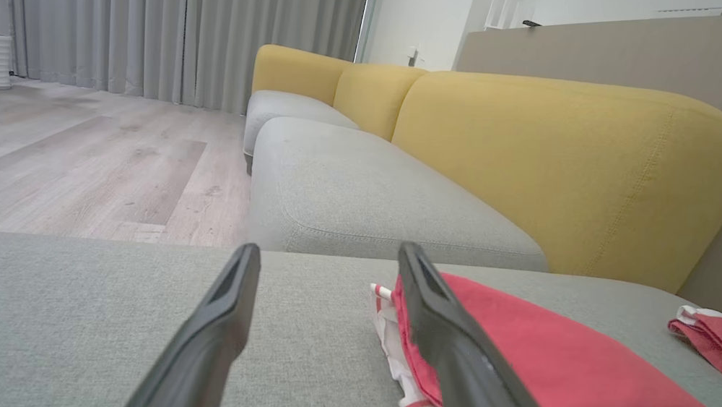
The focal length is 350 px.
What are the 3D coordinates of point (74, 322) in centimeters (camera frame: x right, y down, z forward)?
(-18.9, 7.8, 20.7)

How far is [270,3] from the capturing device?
311.4cm

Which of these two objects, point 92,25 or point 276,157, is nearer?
point 276,157

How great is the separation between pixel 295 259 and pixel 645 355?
356 mm

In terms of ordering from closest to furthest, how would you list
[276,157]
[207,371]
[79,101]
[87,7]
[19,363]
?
1. [207,371]
2. [19,363]
3. [276,157]
4. [79,101]
5. [87,7]

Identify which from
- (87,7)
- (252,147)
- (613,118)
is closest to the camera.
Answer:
(613,118)

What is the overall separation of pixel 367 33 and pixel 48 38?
2677 millimetres

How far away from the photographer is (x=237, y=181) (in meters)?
1.60

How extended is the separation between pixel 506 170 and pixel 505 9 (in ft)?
3.98

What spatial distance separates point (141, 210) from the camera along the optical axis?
1123 mm

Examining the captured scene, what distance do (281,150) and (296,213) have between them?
15.84 inches

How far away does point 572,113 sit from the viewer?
0.82 m

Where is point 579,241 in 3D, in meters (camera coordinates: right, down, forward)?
(0.435, 0.078, 0.737)

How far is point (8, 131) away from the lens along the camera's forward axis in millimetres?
1487

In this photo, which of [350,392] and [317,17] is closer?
[350,392]

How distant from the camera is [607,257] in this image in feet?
2.34

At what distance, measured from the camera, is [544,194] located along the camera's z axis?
82.8 cm

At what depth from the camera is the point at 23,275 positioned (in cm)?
23.9

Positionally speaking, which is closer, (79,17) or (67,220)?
(67,220)

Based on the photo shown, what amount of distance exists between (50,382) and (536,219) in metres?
0.87

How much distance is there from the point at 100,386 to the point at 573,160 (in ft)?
2.83

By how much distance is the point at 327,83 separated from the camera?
264.6 centimetres

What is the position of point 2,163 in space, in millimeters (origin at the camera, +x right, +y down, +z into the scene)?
(-1340, -156, 1167)
